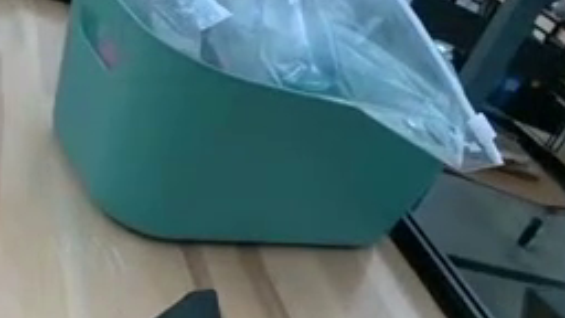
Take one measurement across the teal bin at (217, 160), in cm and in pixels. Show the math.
Real span ~ 23.9 cm
Opposite edges: (64, 57), (366, 245)
Span in pixels = sqrt((366 - 64)**2 + (245 - 57)**2) = 356 px
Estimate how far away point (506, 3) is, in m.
1.555
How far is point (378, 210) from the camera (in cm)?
49.8
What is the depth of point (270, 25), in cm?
38.8
